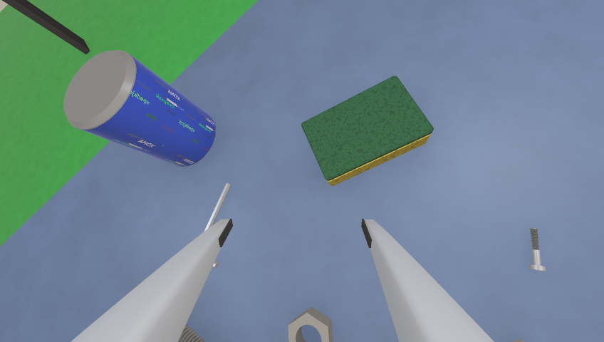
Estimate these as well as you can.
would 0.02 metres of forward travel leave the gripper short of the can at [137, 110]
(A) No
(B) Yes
B
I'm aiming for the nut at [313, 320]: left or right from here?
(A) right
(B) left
A
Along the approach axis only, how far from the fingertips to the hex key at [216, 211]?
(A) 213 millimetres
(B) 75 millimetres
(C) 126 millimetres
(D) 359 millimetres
B
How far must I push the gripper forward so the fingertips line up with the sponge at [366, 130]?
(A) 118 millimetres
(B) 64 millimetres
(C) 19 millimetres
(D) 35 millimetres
B
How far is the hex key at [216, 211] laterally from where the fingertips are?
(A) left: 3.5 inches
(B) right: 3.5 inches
A
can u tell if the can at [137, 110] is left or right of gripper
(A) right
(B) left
B
